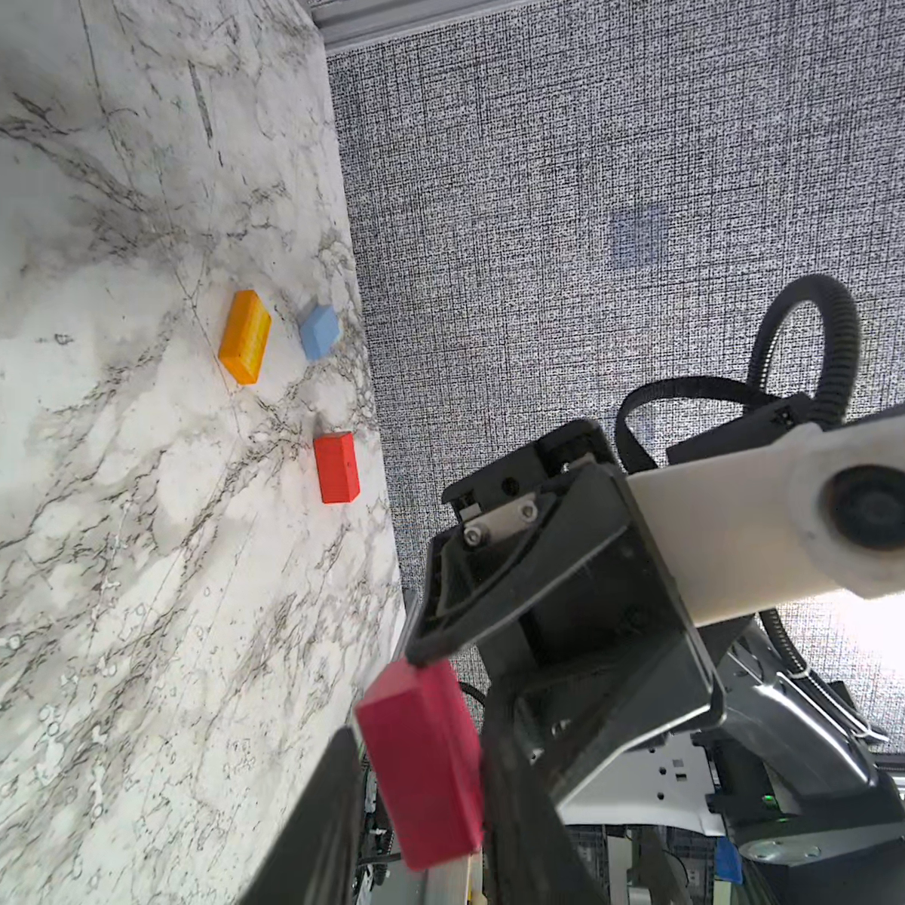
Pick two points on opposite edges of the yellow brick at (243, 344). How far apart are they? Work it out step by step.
Real span ~ 6.2 cm
Endpoints: (235, 378), (256, 294)
Apparent span = sqrt((256 - 235)**2 + (378 - 294)**2) = 87 px
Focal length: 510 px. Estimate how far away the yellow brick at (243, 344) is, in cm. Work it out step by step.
Distance from the camera = focal length * real span / apparent span = 510 * 6.2 / 87 = 36.3 cm
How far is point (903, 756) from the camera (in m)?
0.753
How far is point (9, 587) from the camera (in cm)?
19.5
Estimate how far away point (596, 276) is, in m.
0.645
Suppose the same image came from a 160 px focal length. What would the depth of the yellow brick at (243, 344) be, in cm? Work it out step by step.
Distance from the camera = focal length * real span / apparent span = 160 * 6.2 / 87 = 11.4 cm
